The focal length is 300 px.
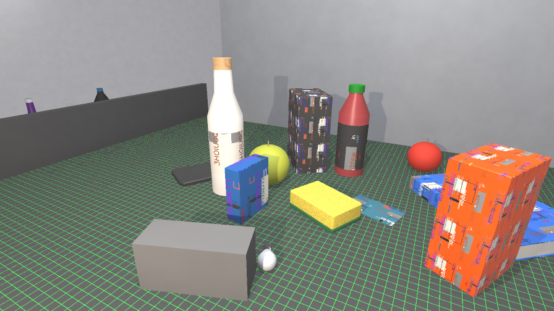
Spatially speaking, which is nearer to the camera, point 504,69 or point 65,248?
point 65,248

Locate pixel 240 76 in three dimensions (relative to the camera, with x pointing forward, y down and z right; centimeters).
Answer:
(113.0, -29.5, -13.6)

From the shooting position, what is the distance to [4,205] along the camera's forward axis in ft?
1.642

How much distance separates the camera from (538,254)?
394mm

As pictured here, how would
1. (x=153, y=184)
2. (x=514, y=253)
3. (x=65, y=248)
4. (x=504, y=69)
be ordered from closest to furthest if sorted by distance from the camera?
(x=514, y=253), (x=65, y=248), (x=153, y=184), (x=504, y=69)

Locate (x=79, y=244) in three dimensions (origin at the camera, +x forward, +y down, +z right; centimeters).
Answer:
(41.0, 11.9, -26.6)

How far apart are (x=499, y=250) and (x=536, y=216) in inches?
6.96

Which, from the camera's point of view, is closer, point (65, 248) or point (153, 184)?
point (65, 248)

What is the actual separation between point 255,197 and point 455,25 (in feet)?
2.303

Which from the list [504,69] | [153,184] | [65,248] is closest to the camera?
[65,248]

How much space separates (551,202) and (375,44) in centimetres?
56.9

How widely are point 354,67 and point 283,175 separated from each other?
532 millimetres

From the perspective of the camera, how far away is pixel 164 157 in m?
0.706

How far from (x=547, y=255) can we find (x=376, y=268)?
0.230m

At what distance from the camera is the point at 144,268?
12.83 inches

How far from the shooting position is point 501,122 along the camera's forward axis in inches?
31.47

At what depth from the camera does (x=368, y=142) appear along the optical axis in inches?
32.25

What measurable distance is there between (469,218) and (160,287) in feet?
1.107

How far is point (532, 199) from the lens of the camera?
0.335 meters

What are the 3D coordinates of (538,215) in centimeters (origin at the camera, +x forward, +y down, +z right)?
(44.3, 8.7, 38.1)

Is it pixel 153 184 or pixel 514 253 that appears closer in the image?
pixel 514 253

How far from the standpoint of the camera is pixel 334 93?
0.984 meters

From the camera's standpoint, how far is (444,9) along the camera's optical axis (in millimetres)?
780
